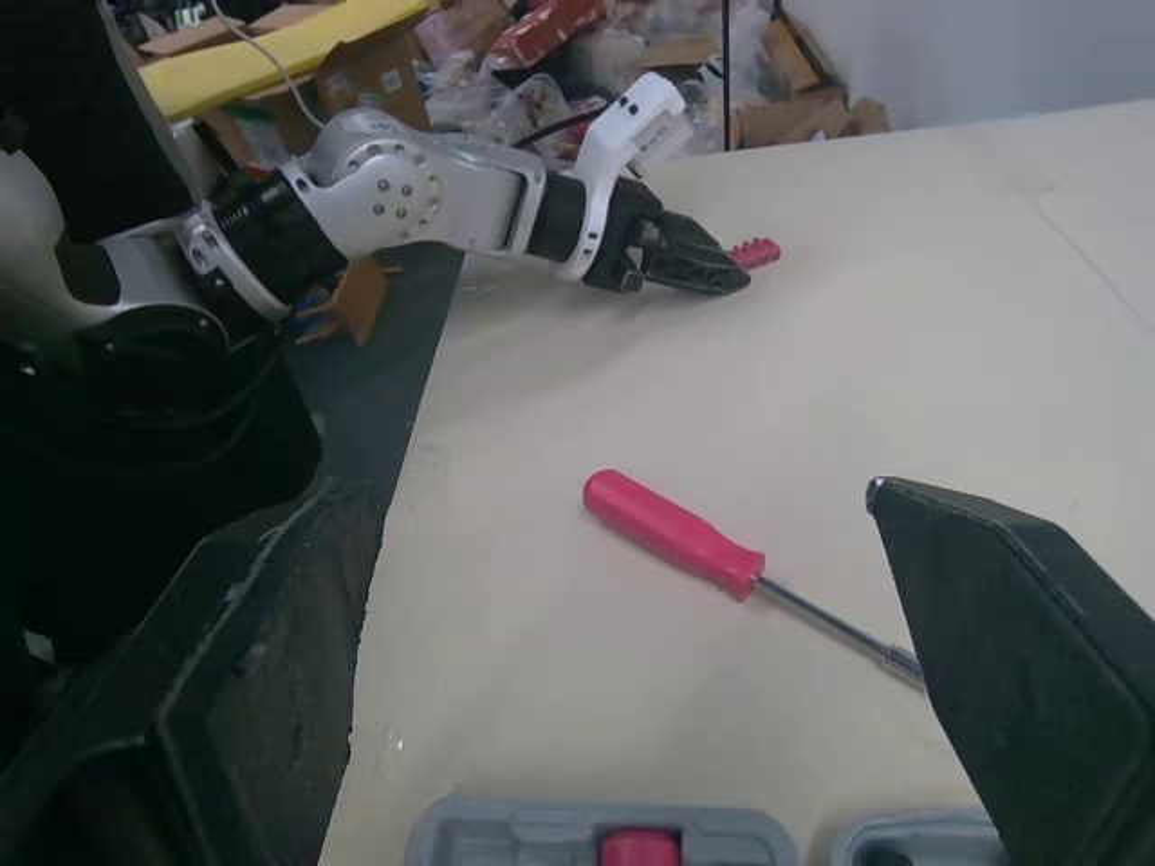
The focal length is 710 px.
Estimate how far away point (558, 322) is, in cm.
44.1
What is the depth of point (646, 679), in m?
0.266
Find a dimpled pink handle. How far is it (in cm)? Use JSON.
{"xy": [627, 506], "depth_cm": 30.5}
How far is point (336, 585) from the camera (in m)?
0.082
